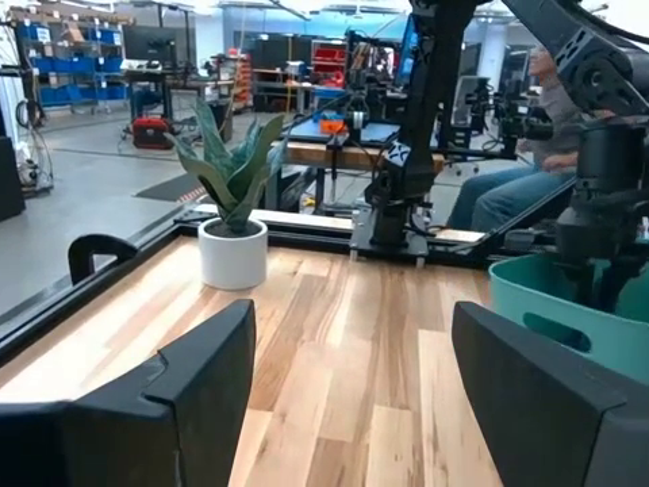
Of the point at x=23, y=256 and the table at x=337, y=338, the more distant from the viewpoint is the point at x=23, y=256.
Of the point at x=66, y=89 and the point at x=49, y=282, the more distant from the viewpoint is the point at x=66, y=89.
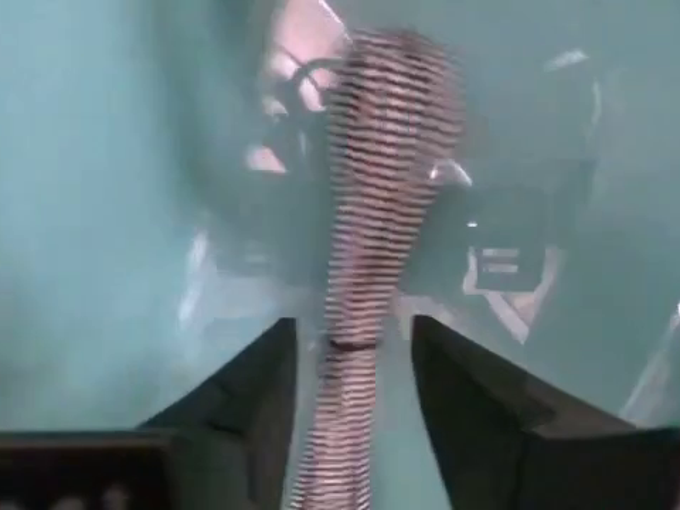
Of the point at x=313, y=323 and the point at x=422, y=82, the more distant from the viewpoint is the point at x=313, y=323.
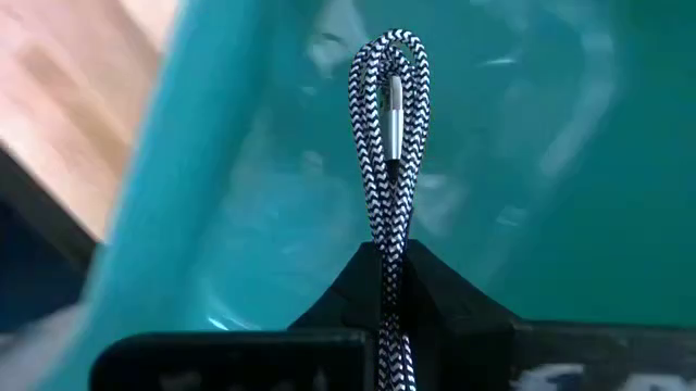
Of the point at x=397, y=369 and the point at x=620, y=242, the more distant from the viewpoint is the point at x=620, y=242.
